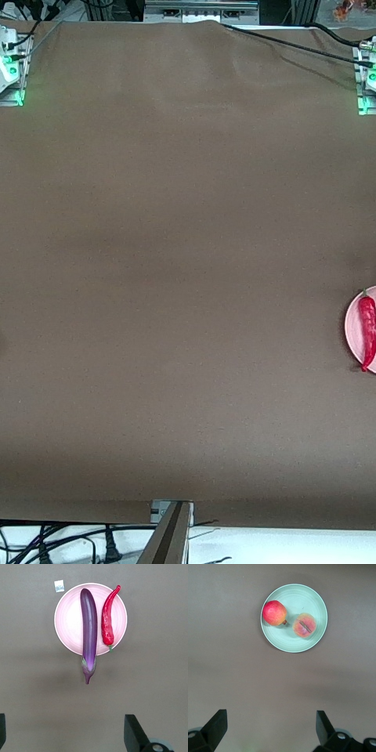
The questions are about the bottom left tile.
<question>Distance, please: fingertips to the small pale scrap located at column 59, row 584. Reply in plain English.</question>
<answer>Distance from the fingertips to the small pale scrap located at column 59, row 584: 449 millimeters.</answer>
